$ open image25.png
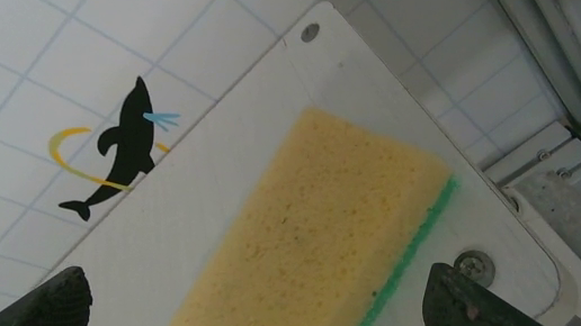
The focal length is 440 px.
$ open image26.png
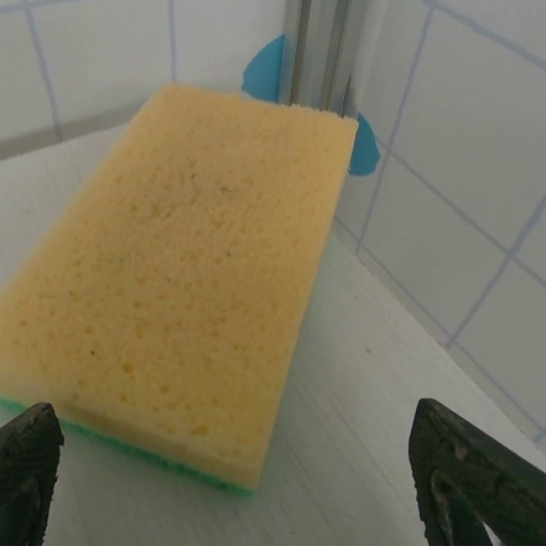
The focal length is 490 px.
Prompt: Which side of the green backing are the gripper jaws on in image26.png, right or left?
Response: right

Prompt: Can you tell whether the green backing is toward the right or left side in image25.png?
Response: right

